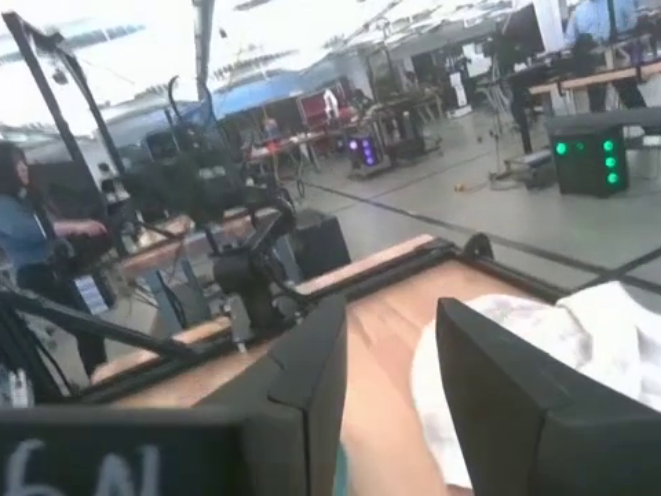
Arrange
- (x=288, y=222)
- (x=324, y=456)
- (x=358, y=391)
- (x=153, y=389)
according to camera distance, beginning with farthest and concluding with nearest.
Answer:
(x=288, y=222) → (x=153, y=389) → (x=358, y=391) → (x=324, y=456)

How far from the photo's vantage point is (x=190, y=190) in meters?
0.595

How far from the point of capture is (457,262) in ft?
2.714

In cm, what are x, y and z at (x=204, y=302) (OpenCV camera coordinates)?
(-80.7, 35.0, 292.9)

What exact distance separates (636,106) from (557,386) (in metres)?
3.784

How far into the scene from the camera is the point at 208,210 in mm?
667

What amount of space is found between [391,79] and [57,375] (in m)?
5.222

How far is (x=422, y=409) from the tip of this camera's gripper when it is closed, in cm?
38.5

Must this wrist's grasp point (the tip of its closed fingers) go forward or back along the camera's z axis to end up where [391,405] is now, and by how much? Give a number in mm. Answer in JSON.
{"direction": "forward", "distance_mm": 400}

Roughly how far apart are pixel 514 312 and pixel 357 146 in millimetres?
5213

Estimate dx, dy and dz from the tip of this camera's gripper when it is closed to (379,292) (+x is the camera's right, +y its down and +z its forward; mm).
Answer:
(74, 63, 708)

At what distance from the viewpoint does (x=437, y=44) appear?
5176 mm

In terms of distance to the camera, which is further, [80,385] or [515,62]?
[515,62]

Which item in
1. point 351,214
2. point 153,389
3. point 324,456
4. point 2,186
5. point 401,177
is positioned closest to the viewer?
point 324,456

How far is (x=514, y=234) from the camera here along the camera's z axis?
3072 millimetres

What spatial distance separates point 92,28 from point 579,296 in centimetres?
407.5

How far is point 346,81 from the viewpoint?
530.5 centimetres

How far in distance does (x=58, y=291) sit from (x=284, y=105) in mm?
3689

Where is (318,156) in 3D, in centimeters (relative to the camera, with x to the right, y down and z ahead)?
(-13.5, -112.2, 550.3)

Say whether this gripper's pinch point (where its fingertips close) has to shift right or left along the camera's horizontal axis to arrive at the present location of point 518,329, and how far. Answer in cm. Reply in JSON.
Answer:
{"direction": "right", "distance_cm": 19.0}

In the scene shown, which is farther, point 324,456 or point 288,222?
point 288,222

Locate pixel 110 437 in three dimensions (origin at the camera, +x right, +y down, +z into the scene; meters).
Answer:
(-0.017, 0.015, 0.036)

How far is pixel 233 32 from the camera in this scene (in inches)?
190.04

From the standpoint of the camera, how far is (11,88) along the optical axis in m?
3.488

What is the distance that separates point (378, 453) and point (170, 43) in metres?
4.055

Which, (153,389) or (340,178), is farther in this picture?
(340,178)

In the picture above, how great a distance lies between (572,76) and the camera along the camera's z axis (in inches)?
132.88
